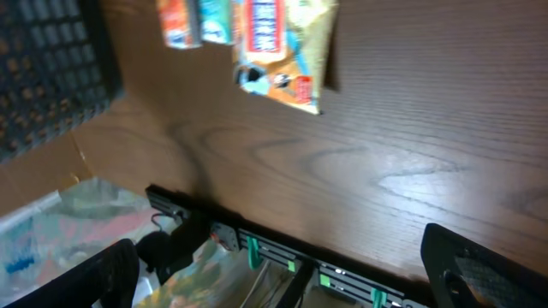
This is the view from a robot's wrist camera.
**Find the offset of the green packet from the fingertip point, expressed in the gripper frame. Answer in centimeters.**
6.8 cm left, then 8.0 cm up, then 29.2 cm forward

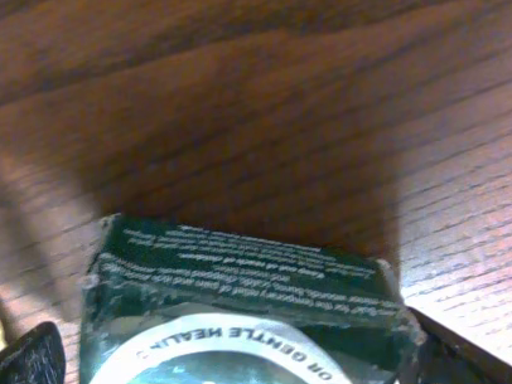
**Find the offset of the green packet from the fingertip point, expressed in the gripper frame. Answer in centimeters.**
0.6 cm right, then 2.3 cm up, then 1.8 cm back

